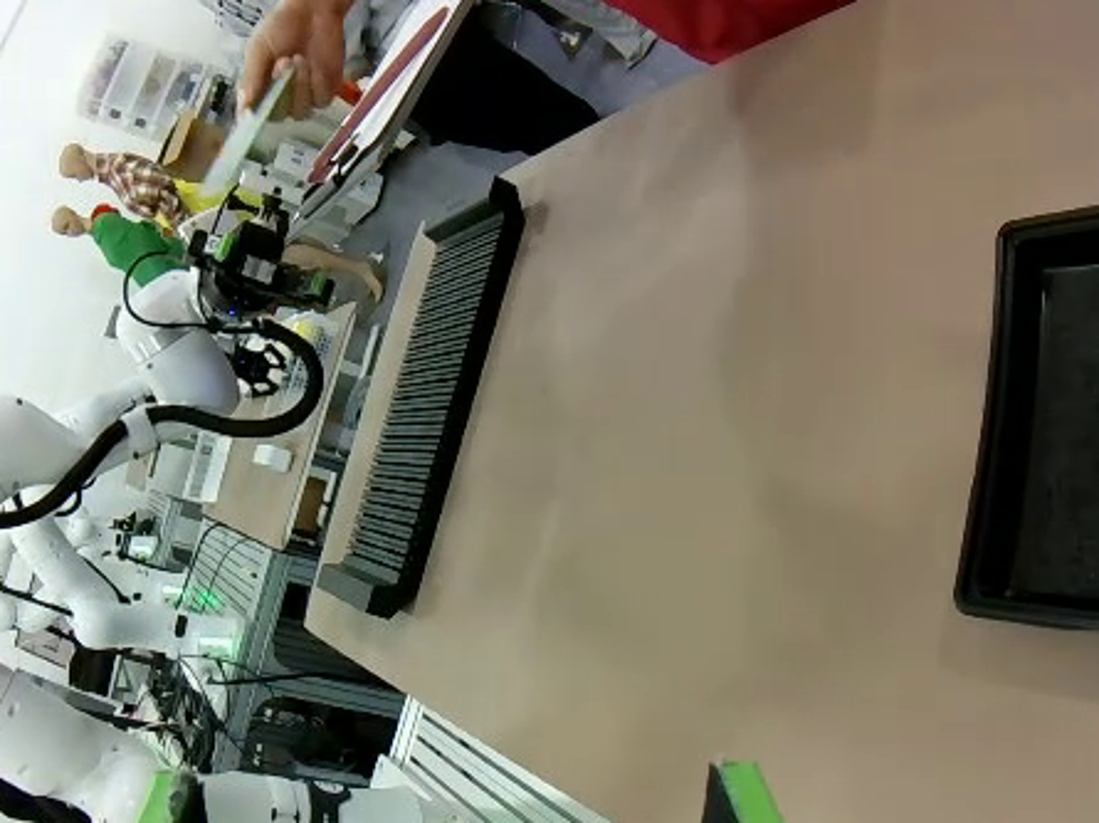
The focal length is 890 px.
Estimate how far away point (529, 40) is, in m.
3.476
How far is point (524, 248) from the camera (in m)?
0.897
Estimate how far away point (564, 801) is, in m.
0.851
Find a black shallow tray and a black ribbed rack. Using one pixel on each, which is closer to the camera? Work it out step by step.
Black shallow tray: at (1090, 525), depth ~ 30.3 cm
Black ribbed rack: at (376, 577), depth ~ 93.7 cm
Comparison: 30.3 < 93.7
Closer: black shallow tray
